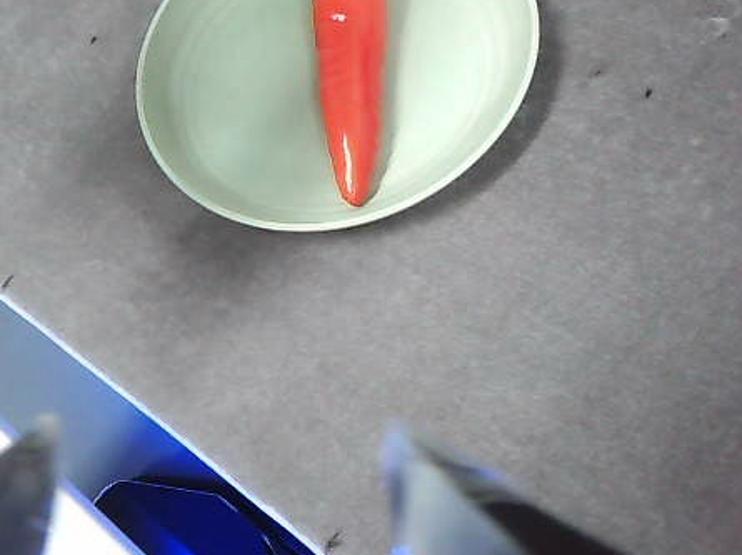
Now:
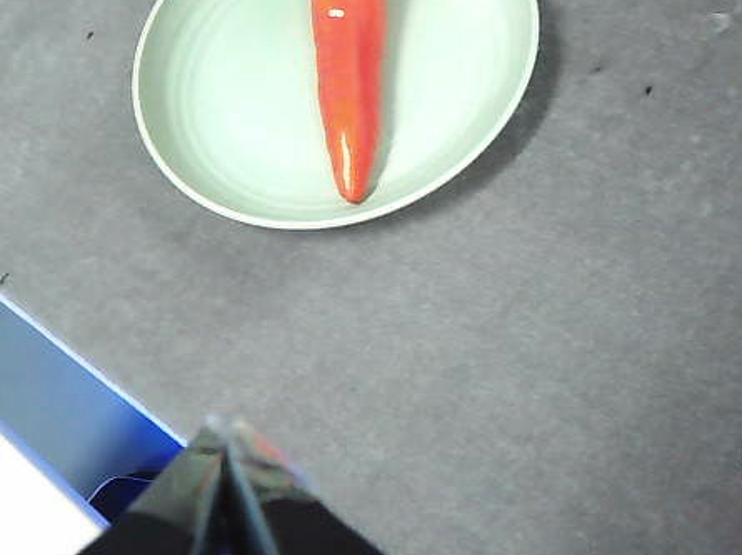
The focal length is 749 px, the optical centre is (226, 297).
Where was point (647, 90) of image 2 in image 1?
[647, 94]
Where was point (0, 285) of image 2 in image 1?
[5, 288]
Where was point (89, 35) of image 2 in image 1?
[92, 40]
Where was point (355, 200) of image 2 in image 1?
[357, 203]
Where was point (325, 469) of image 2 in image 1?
[328, 469]
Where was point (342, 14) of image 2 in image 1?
[344, 18]
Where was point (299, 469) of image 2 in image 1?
[302, 470]
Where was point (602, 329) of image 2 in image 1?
[603, 330]
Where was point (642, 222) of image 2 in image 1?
[643, 224]
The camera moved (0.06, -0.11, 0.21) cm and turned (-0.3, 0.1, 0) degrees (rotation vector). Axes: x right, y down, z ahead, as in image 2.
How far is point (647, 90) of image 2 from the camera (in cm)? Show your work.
Same point in image 1: (647, 94)
Lens distortion: small
With the camera's turn undone = (647, 94) rotated by (0.3, -0.1, 0) degrees = (646, 90)
Shift in x = 646 - 647 = -1 px, too small to triangulate
Depth by eye ≈ 34.0 cm
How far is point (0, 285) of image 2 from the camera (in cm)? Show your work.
Same point in image 1: (5, 288)
Lens distortion: small
With the camera's turn undone = (5, 288) rotated by (0.3, -0.1, 0) degrees = (4, 284)
Shift in x = 4 - 0 = 4 px, too small to triangulate
Depth by eye ≈ 40.2 cm
